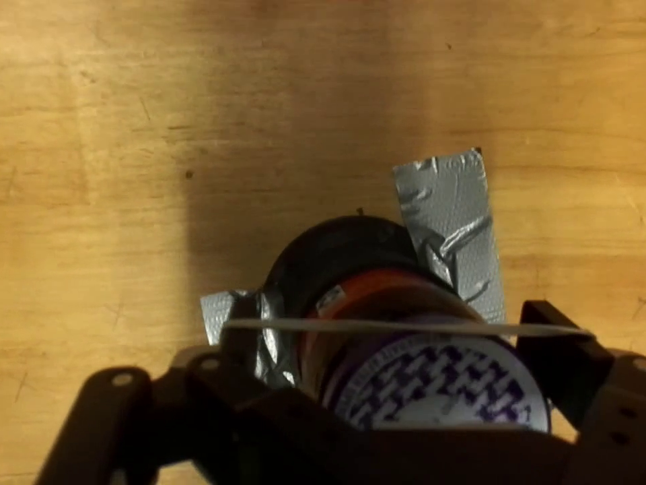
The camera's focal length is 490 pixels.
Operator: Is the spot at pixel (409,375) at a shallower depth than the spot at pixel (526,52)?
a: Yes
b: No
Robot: a: Yes
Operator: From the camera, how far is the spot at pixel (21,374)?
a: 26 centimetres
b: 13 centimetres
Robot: a: 26 centimetres
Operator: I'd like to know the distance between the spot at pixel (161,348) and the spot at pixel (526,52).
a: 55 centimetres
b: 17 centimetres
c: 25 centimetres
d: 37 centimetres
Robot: c: 25 centimetres
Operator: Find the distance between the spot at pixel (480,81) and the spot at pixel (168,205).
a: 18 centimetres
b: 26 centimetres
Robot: a: 18 centimetres
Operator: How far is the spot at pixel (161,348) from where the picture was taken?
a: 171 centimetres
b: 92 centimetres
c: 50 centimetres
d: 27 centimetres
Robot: d: 27 centimetres
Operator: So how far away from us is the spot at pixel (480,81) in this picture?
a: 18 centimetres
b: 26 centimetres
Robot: b: 26 centimetres
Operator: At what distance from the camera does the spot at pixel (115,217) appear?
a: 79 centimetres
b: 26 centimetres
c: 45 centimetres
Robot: b: 26 centimetres
